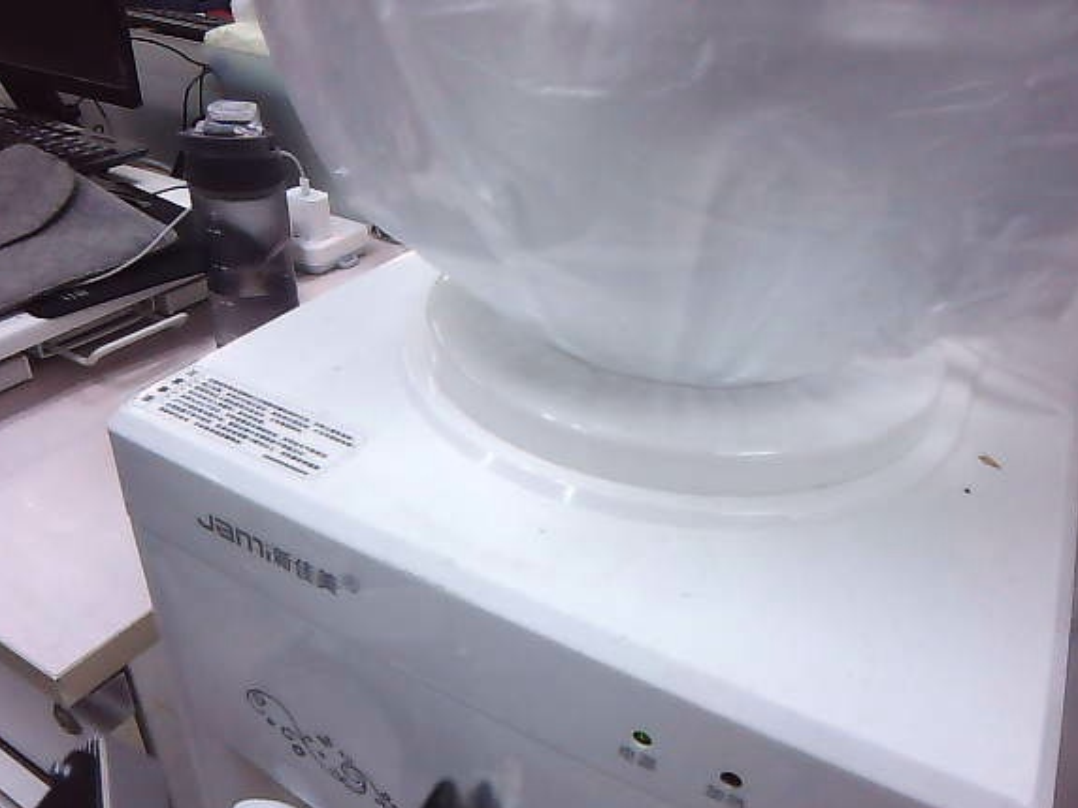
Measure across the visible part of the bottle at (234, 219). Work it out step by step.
True size ≈ 6.8 cm
Edge pixels: (198, 226), (288, 211)
Size in the image = √((288 − 198)² + (226 − 211)²) = 91 px
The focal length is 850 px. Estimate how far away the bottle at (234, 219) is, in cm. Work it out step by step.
Depth = focal length × true size / size in the image = 850 × 6.8 / 91 = 63.5 cm
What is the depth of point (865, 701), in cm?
20.8
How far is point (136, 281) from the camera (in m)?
0.710
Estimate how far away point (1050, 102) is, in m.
0.182
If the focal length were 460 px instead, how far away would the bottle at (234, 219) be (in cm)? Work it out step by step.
Depth = focal length × true size / size in the image = 460 × 6.8 / 91 = 34.4 cm
